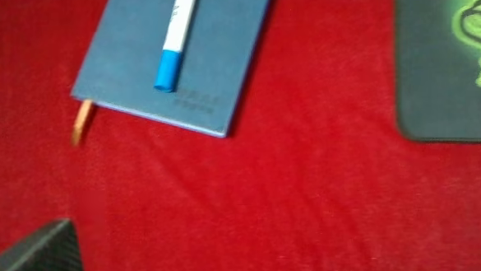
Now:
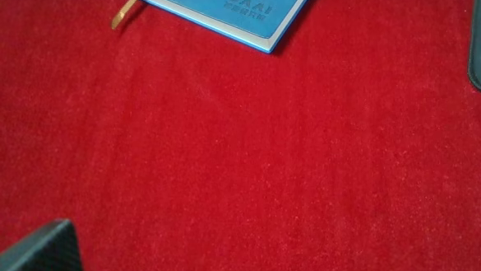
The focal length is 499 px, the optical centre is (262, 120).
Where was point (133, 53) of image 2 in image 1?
[100, 162]
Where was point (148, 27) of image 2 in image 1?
[105, 131]
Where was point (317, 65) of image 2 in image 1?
[270, 140]
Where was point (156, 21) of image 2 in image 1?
[111, 122]
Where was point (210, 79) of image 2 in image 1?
[178, 175]
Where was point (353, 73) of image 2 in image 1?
[302, 142]
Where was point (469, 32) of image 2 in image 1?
[394, 78]
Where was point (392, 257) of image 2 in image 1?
out of view
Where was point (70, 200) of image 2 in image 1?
out of view
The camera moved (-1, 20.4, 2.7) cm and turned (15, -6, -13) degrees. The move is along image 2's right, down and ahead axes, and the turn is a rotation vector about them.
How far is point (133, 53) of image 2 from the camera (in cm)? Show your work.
Same point in image 1: (100, 162)
Lens distortion: small
Corrected for the turn = (100, 162) rotated by (-15, 6, 13) degrees = (129, 262)
Parallax in y = 262 - 53 = 209 px
Pixels from centre = 262 - 120 = 142 px
Depth = (focal length × move down - pixels from centre × move ahead) / parallax = (499 × 20.4 - 142 × 2.7) / 209 = (10179.6 - 383.4) / 209 = 9796.2 / 209 = 46.9 cm
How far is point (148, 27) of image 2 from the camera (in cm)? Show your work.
Same point in image 1: (105, 131)
Lens distortion: small
Corrected for the turn = (105, 131) rotated by (-15, 6, 13) degrees = (143, 232)
Parallax in y = 232 - 27 = 205 px
Pixels from centre = 232 - 120 = 112 px
Depth = (focal length × move down - pixels from centre × move ahead) / parallax = (499 × 20.4 - 112 × 2.7) / 205 = (10179.6 - 302.4) / 205 = 9877.2 / 205 = 48.2 cm
